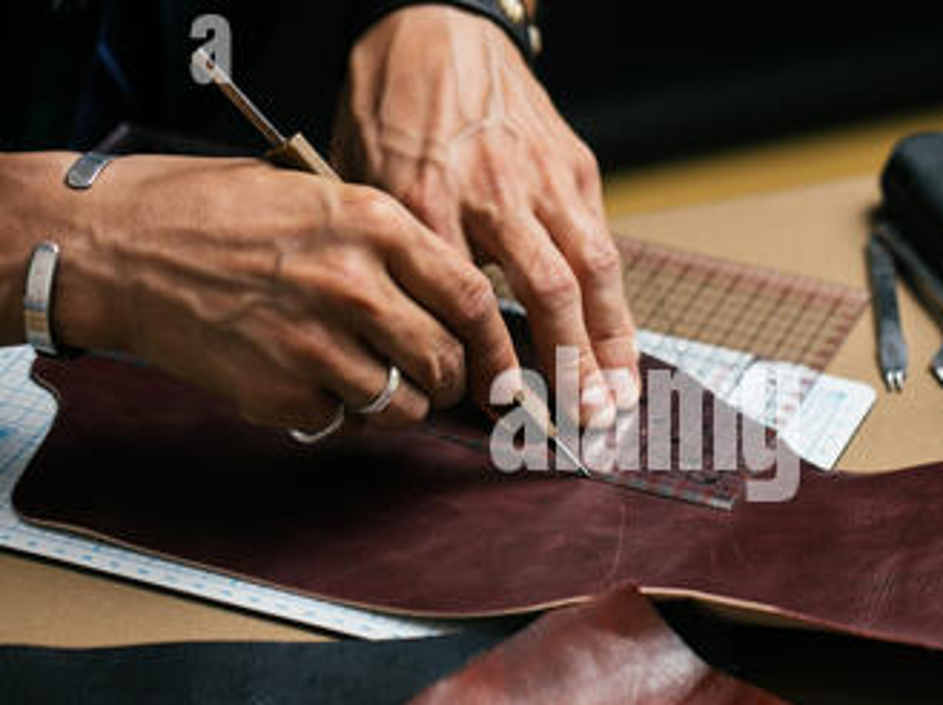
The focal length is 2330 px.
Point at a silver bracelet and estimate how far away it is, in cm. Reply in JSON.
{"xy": [41, 302], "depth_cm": 105.7}
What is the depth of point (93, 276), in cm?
105.7
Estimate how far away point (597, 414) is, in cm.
109.3
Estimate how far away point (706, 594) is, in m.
0.990
